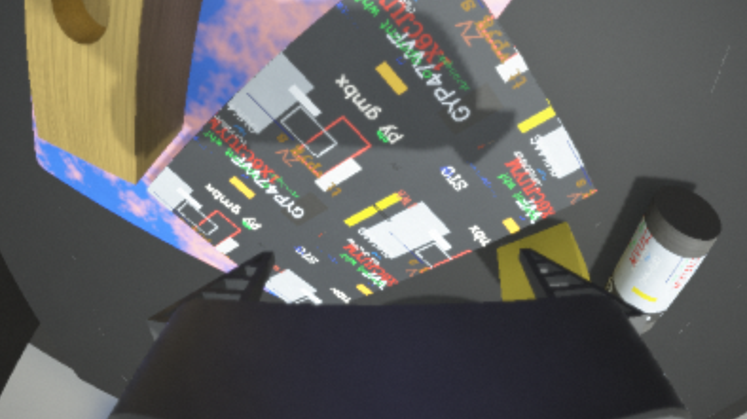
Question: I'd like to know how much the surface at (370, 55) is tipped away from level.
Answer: 0 degrees

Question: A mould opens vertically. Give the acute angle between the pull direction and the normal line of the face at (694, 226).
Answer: 90 degrees

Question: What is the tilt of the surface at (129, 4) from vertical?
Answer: 90 degrees

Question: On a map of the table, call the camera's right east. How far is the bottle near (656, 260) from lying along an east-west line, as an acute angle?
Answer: 90 degrees

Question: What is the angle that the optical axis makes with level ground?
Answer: 47 degrees

